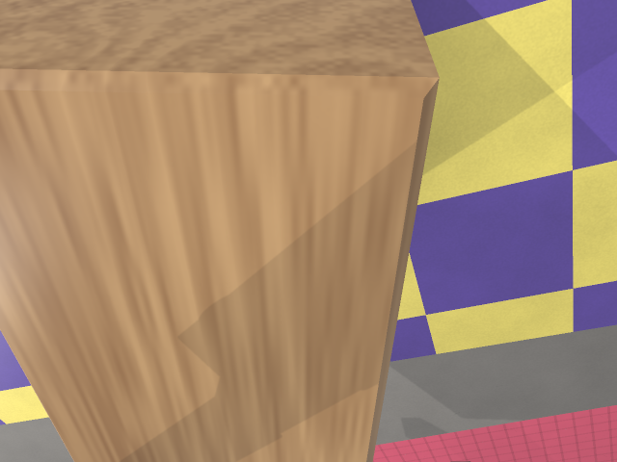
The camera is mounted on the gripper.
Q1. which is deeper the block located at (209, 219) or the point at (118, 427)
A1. the point at (118, 427)

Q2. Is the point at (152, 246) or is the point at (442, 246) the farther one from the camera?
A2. the point at (442, 246)

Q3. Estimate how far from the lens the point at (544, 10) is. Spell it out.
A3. thirteen centimetres

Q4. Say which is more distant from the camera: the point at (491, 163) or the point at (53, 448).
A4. the point at (53, 448)

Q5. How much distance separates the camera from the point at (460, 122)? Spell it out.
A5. fifteen centimetres

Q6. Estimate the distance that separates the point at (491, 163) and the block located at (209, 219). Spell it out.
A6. twelve centimetres

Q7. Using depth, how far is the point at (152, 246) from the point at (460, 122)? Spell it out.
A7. eleven centimetres

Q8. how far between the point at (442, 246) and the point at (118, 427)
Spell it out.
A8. twelve centimetres

